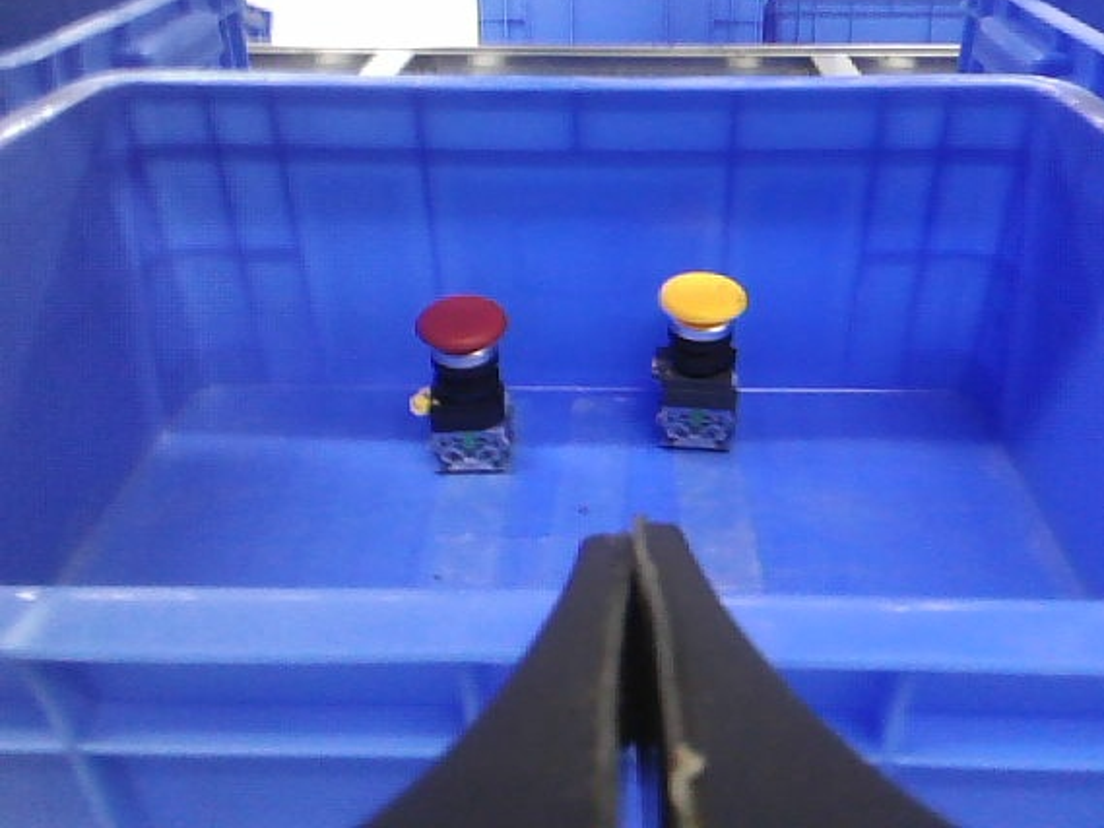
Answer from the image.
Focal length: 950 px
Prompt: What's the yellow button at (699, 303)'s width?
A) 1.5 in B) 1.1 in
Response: A

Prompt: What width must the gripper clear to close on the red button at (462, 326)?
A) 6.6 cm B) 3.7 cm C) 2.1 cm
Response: B

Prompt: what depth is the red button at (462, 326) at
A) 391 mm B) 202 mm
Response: A

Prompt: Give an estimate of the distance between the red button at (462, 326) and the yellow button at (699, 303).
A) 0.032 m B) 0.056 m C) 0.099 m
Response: C

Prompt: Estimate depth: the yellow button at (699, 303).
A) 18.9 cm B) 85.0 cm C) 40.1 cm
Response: C

